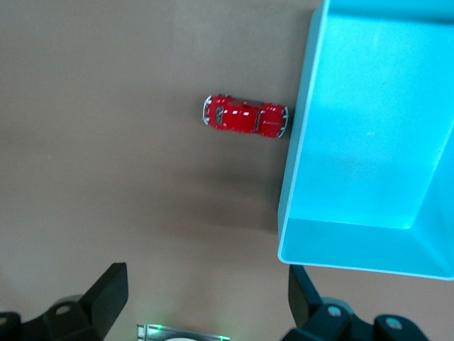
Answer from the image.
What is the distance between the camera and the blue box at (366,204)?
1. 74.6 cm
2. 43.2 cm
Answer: 2
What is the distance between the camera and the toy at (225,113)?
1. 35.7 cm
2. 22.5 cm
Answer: 1
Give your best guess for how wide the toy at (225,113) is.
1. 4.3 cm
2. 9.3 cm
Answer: 1
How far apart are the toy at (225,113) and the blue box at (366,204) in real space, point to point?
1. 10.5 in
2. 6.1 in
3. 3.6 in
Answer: 1
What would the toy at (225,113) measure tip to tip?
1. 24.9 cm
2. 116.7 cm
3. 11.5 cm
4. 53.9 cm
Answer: 3
